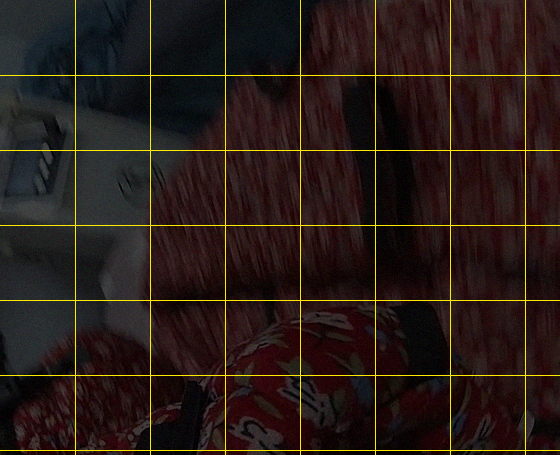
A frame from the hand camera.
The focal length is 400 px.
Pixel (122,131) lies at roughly 1107 mm from the camera.
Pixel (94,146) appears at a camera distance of 1038 mm.
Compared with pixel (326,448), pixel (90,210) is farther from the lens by 911 mm.
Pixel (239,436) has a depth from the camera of 77 mm.
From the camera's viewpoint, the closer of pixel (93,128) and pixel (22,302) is pixel (93,128).
